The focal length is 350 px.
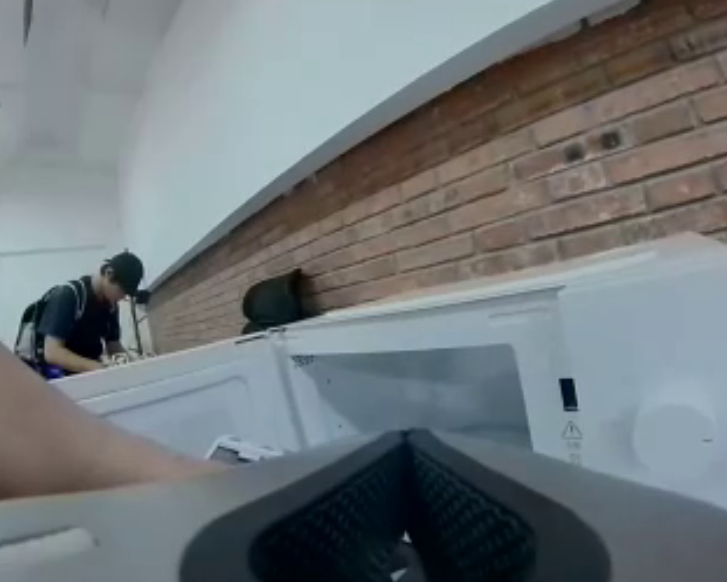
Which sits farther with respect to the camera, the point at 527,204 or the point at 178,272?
the point at 178,272

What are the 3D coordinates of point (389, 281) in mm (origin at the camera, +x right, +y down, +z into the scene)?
(70, -25, 966)

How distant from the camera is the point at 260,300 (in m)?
1.290

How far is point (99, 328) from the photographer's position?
172.4 centimetres

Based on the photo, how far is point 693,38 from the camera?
34.8cm

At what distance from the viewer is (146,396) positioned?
1.075ft

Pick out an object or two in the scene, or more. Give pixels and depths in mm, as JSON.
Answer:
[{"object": "microwave", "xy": [648, 370], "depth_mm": 130}]

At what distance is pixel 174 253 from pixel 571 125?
7.312 feet

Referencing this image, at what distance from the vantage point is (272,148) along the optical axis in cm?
108.6

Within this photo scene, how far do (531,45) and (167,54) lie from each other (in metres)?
2.502

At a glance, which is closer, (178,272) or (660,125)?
(660,125)

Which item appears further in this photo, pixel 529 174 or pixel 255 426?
pixel 529 174

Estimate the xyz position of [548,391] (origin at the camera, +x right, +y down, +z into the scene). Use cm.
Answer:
(11.1, 6.4, 19.6)

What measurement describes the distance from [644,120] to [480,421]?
0.589 m

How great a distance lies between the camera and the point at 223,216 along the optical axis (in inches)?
56.83

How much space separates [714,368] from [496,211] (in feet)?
2.082

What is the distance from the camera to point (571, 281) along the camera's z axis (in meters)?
0.164

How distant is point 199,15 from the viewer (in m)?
1.527
